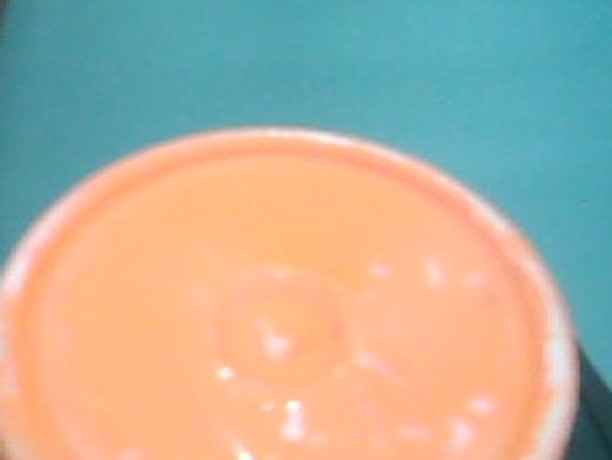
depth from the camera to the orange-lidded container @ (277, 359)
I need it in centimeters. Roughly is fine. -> 9
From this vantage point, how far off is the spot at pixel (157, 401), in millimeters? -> 84
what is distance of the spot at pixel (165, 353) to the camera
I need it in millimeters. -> 88
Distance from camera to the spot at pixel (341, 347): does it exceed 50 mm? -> Yes
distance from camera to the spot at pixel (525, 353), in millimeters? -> 89
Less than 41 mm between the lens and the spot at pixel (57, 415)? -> No
